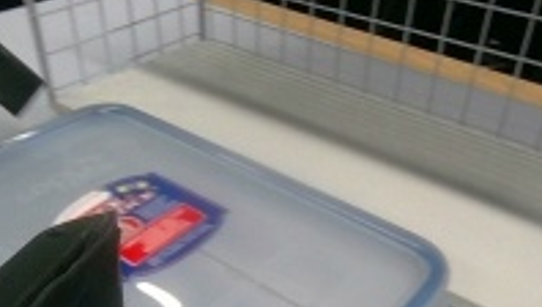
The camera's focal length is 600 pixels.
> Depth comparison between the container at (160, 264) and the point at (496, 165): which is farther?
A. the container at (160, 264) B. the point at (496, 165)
B. the point at (496, 165)
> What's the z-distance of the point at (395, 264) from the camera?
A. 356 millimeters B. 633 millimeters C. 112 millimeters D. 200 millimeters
D. 200 millimeters
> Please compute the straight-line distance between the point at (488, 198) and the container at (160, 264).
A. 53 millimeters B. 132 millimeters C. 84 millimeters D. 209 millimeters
D. 209 millimeters
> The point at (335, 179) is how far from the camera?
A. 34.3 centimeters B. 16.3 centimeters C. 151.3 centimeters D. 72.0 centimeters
A. 34.3 centimeters
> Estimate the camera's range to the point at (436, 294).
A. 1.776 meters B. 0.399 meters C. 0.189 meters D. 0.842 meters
C. 0.189 meters
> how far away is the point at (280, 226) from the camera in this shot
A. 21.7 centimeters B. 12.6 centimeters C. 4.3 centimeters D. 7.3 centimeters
A. 21.7 centimeters
